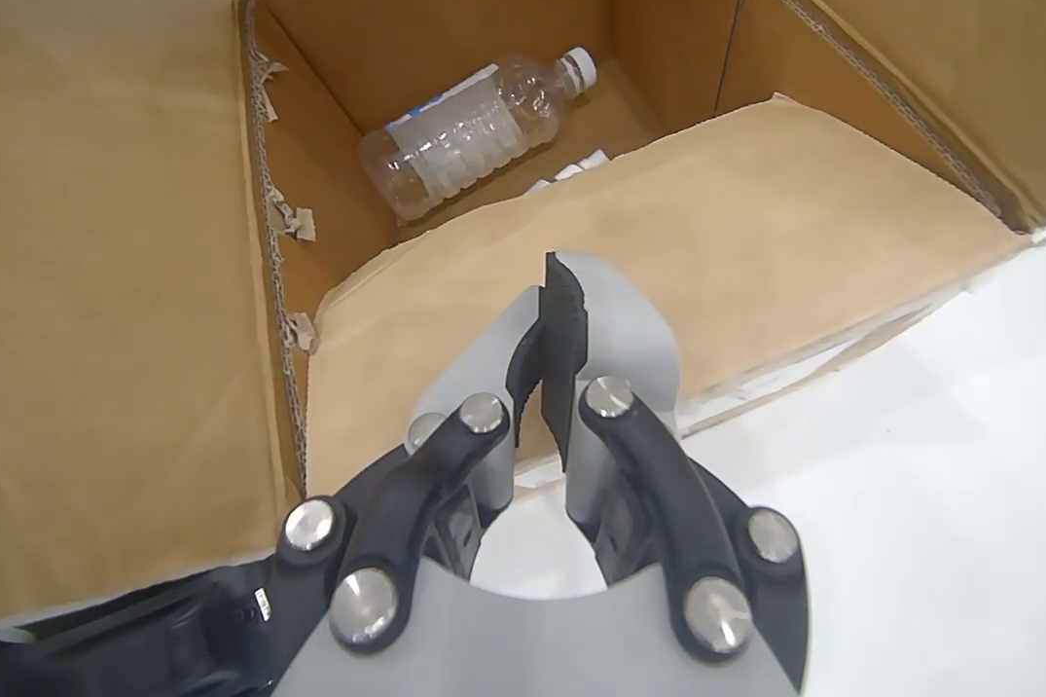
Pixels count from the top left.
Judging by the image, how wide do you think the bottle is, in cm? approximately 6.6 cm
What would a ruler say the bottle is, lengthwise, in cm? approximately 18.1 cm
